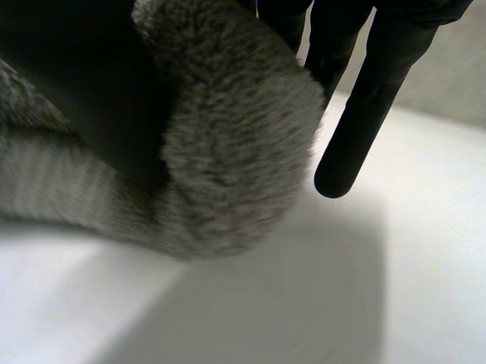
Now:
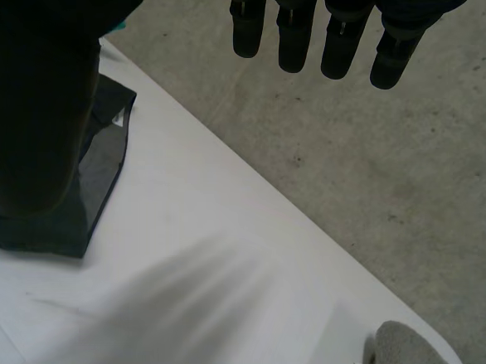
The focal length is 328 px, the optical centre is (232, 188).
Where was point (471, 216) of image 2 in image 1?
out of view
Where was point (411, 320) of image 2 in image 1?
out of view
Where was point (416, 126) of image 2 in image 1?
out of view
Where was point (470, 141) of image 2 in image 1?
out of view
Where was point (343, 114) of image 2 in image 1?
out of view
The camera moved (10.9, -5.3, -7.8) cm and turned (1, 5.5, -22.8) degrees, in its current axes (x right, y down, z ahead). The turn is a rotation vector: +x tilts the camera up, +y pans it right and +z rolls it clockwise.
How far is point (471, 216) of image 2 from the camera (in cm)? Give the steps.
In image 1: out of view, so can't triangulate
Depth by eye ~ 53.8 cm
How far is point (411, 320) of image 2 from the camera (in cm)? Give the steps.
In image 1: out of view, so can't triangulate
Depth by eye ~ 55.6 cm
